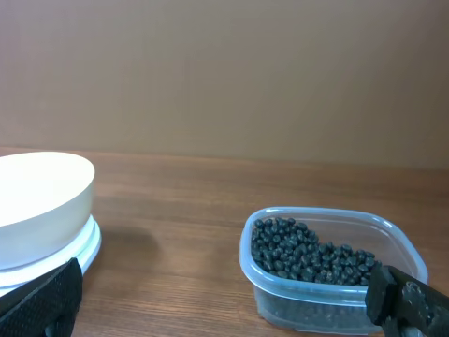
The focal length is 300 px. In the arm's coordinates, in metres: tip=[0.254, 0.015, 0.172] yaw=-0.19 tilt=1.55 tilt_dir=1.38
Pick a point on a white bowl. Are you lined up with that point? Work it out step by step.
White bowl: at (9, 206)
Where the gripper would land if lowered straight down: below the picture
Error right in the picture: about -0.269 m
Error up in the picture: about 0.241 m
Picture right, in the arm's axes = (cos(yaw), sin(yaw)) = (cos(-0.19), sin(-0.19)) = (0.982, -0.189)
Picture up, in the arm's axes = (-sin(yaw), cos(yaw)) = (0.189, 0.982)
Move = error right * picture right + error up * picture up = -0.269 * (0.982, -0.189) + 0.241 * (0.189, 0.982) = (-0.219, 0.288) m
New position = tip + move = (0.254, 0.015) + (-0.219, 0.288) = (0.035, 0.303) m
Distance to move = sqrt((-0.219)^2 + 0.288^2) = 0.362 m
Lined up (within 0.02 m)? 0.362 >= 0.02, so no
